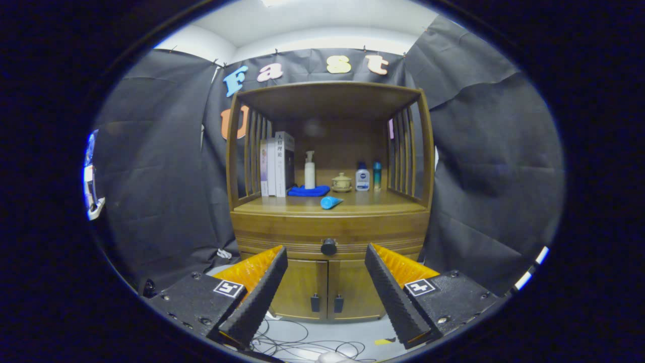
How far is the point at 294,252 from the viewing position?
0.39 m

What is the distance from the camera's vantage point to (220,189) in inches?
39.92

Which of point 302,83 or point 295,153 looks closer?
point 302,83

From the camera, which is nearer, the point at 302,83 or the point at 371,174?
the point at 302,83

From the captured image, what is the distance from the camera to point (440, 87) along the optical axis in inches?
25.37

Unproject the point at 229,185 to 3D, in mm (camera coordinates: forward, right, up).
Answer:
(378, -261, -5)

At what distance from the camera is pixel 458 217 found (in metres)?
0.69

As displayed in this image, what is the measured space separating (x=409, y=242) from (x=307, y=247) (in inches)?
10.99

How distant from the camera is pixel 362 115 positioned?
2.030 ft

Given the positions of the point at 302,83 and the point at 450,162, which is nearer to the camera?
the point at 302,83

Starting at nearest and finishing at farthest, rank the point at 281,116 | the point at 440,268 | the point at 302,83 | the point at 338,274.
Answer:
the point at 302,83 → the point at 338,274 → the point at 281,116 → the point at 440,268

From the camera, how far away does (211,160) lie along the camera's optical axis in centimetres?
98.5

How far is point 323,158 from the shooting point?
2.374ft

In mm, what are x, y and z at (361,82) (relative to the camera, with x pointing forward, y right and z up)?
(334, 89, 299)

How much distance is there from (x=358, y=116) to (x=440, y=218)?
34.10 inches

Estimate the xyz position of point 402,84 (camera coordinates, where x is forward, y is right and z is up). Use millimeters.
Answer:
(878, 559, 845)

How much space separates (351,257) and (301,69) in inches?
53.65

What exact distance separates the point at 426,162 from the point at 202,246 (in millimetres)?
1502

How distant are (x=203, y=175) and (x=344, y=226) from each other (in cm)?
115.6

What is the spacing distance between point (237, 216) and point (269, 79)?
1.16 m

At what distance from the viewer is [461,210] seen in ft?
2.20

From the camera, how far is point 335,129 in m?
0.70

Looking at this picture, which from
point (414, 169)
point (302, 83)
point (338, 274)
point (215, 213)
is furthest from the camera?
point (215, 213)
